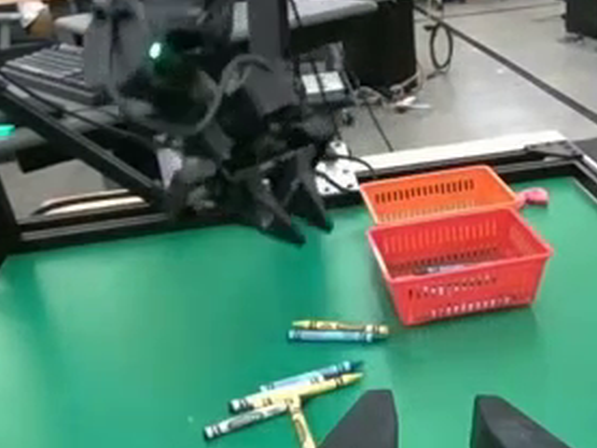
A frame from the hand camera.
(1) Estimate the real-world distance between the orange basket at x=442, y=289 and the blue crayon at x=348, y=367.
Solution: About 11.2 cm.
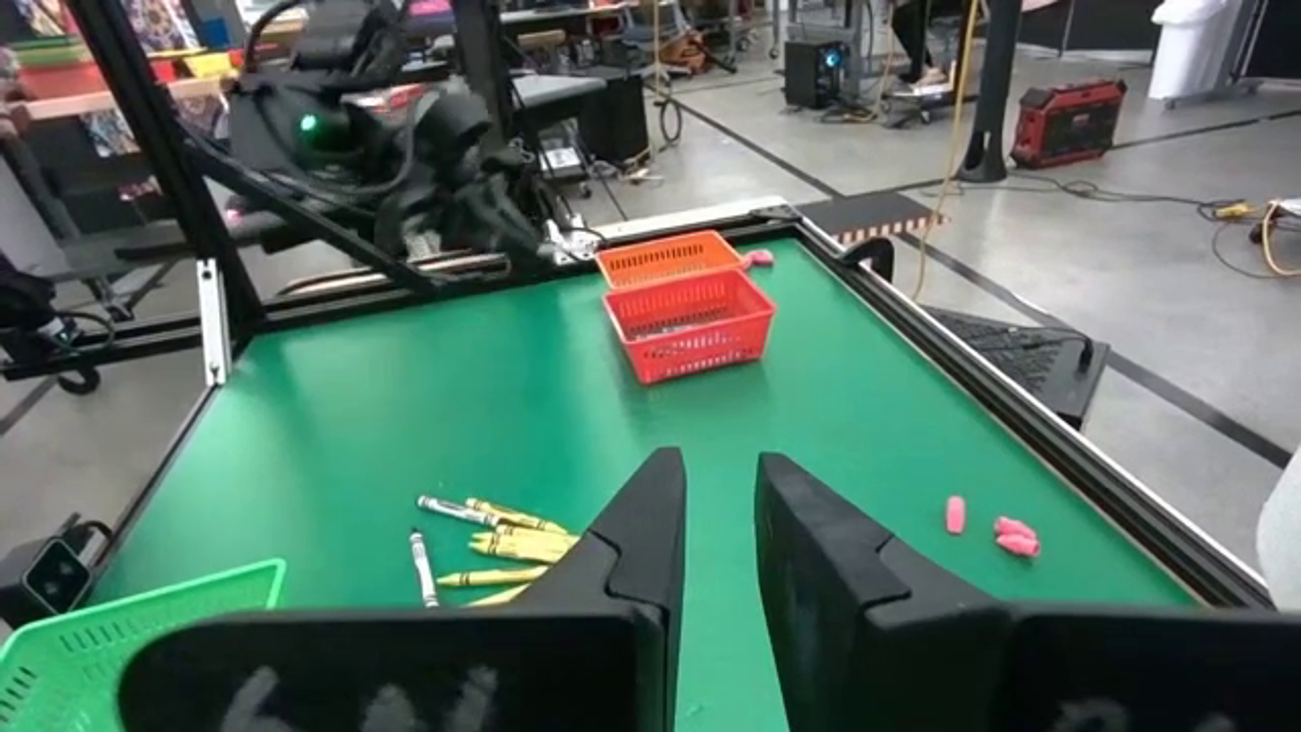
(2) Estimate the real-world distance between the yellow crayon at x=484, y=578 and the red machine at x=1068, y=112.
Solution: About 384.9 cm.
